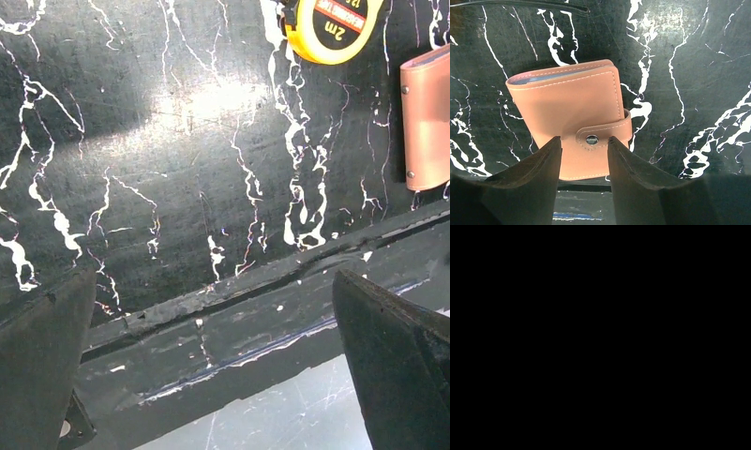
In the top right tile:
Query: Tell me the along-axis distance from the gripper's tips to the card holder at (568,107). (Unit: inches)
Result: 0.4 inches
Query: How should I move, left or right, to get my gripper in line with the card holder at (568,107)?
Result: left
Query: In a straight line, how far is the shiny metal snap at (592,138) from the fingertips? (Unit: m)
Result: 0.007 metres
